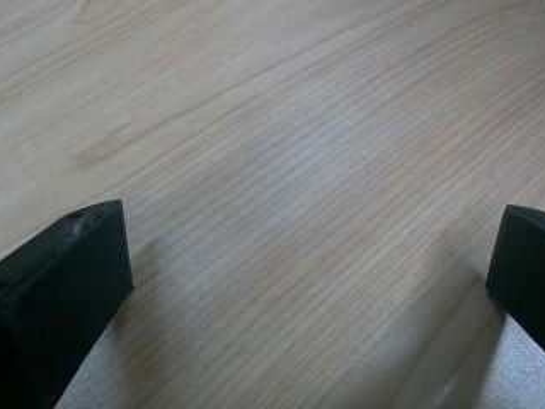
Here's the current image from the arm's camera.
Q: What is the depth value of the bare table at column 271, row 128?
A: 11.6 centimetres
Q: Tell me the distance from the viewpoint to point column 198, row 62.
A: 12.8 centimetres
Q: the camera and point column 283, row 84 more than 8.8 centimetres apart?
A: yep
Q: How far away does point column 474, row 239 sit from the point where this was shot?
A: 10.0 centimetres
